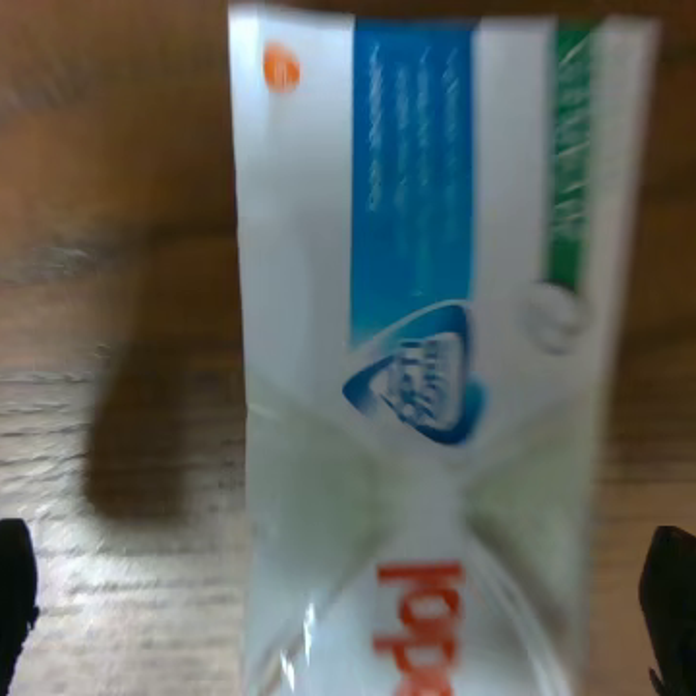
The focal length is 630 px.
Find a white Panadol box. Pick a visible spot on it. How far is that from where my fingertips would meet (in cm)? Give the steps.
Where the fingertips would meet: at (335, 575), depth ≈ 9.5 cm
White Panadol box: at (439, 136), depth ≈ 10.0 cm
Forward = object depth − fingertip depth = 10.0 − 9.5 = 0.5 cm
Right of the fingertips ≈ 1.7 cm
Down from the fingertips ≈ -6.8 cm
Total distance = √(forward² + right² + down²) = √(0.5² + 1.7² + (-6.8)²) = 7.0 cm
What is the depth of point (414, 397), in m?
0.108
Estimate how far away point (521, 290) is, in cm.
10.5
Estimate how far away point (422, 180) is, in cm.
10.1
